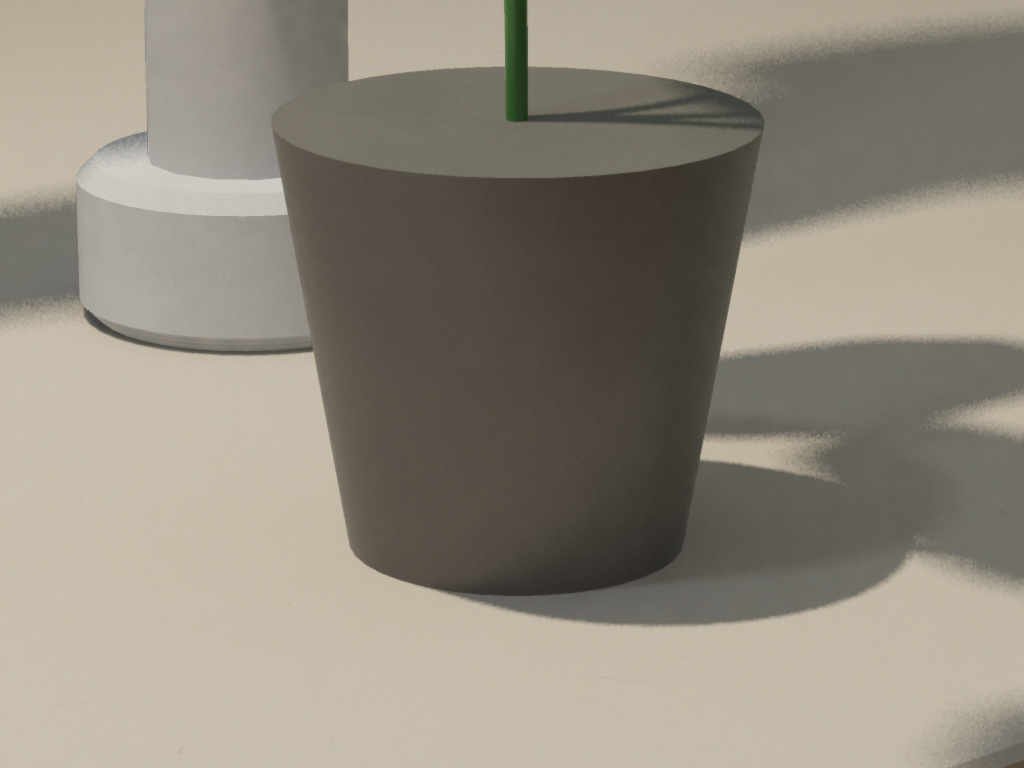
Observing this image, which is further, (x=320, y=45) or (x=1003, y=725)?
(x=320, y=45)

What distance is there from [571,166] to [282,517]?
0.11 m

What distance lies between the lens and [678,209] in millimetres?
704

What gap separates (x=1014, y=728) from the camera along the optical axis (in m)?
0.67

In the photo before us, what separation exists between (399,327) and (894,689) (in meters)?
0.11

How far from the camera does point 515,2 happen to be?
72.4cm

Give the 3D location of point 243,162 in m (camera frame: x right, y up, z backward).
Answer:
(-0.058, 0.048, -0.875)

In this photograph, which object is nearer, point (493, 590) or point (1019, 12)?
point (493, 590)

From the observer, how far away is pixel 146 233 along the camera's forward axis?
869mm

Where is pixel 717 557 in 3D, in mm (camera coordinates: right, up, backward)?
(38, -32, -746)

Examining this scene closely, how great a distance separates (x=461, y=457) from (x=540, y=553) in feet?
0.08

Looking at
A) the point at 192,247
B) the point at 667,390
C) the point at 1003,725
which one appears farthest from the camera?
the point at 192,247

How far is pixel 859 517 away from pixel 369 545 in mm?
97

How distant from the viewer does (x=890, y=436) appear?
817mm

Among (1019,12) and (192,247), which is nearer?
(192,247)

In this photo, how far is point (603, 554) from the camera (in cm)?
72.7

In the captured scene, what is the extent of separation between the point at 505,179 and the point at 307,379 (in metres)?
0.17

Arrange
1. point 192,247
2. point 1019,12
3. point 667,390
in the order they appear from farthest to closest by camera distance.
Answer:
point 1019,12 > point 192,247 > point 667,390

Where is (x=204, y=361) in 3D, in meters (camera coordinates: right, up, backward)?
(-0.066, 0.005, -0.867)

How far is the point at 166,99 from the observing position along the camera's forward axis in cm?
87.9

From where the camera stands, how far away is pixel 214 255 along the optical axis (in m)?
0.86

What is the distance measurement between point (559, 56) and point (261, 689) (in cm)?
50.6

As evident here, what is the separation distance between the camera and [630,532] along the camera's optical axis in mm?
728
